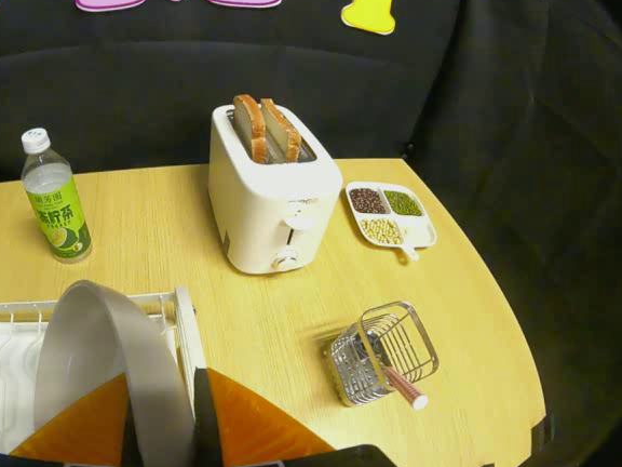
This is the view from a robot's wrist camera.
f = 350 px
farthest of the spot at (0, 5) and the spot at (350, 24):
The spot at (350, 24)
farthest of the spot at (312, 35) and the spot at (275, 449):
The spot at (312, 35)
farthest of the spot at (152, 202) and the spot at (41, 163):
The spot at (152, 202)
